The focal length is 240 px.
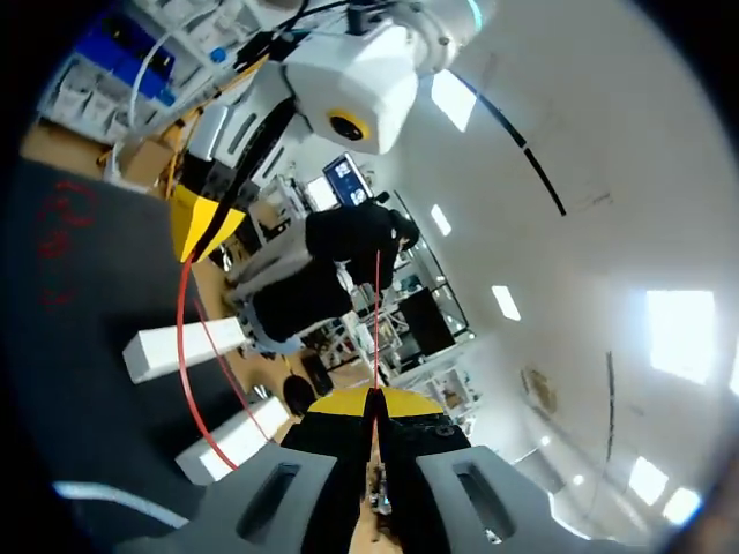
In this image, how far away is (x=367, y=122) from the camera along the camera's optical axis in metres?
0.109

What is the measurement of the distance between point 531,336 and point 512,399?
2.242m

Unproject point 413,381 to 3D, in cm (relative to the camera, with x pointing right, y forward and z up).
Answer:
(76.8, 463.8, -201.4)

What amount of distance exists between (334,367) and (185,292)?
7.307 ft

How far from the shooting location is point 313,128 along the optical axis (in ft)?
0.481

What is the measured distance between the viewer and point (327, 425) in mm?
67

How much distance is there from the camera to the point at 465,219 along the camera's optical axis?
347.6cm

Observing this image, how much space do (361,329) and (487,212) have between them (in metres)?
2.059

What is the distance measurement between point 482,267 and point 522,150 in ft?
8.338

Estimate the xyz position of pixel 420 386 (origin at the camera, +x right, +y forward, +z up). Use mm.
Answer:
(856, 4325, -1985)

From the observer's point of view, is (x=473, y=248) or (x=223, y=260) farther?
(x=473, y=248)

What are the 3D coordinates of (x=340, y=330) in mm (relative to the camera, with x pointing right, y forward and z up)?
(-485, 3203, -645)

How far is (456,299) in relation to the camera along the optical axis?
618.5 centimetres

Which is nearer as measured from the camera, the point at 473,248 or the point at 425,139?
the point at 425,139

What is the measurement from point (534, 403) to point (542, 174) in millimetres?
4337

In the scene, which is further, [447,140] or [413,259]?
[413,259]

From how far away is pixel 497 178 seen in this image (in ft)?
6.863

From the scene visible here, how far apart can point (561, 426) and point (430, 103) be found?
203.24 inches

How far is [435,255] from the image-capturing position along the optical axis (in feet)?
21.098

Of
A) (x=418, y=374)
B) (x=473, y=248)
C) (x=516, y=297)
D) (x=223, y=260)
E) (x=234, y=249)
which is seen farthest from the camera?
(x=418, y=374)

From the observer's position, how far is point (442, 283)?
20.485 ft

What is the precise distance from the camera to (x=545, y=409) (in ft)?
10.193

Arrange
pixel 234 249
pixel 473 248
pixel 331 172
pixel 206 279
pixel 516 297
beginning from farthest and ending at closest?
pixel 473 248 > pixel 516 297 > pixel 331 172 > pixel 234 249 > pixel 206 279
